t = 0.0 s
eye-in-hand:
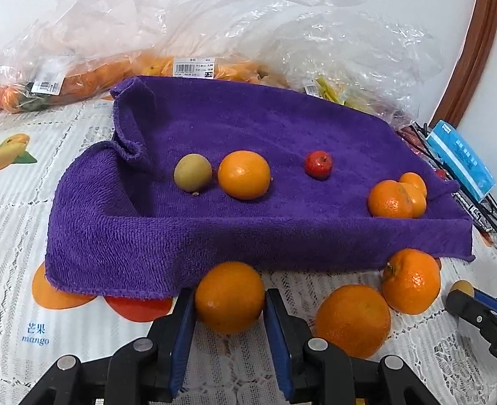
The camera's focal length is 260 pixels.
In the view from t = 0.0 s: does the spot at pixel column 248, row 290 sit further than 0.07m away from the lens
yes
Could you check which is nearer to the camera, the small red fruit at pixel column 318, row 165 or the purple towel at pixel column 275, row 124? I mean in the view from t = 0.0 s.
small red fruit
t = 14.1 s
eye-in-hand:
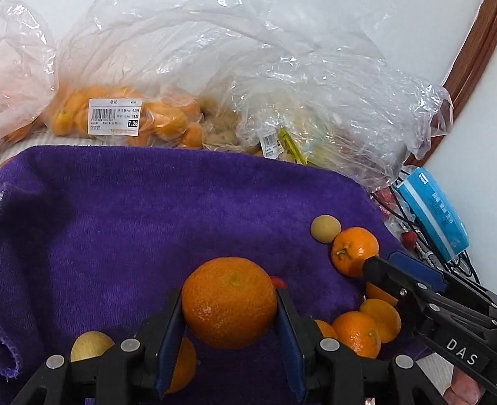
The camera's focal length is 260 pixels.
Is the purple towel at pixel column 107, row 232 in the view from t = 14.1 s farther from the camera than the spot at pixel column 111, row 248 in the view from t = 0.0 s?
yes
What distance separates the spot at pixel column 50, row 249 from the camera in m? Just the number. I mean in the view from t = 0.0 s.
0.102
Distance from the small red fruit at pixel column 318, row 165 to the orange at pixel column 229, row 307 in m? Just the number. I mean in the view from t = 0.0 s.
0.149
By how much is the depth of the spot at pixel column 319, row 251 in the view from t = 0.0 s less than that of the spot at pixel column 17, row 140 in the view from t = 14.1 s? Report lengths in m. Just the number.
0.038
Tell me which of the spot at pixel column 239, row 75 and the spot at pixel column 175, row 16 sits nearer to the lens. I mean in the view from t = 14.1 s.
spot at pixel column 175, row 16
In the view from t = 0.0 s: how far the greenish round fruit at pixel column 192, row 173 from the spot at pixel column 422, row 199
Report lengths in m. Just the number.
0.208
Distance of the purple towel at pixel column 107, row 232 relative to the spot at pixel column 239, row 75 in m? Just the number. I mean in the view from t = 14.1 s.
0.174
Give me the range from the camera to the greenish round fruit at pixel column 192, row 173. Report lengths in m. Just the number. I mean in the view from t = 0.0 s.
0.159
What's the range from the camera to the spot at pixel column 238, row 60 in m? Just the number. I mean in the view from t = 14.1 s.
0.211
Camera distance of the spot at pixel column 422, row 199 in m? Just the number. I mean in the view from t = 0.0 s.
0.206
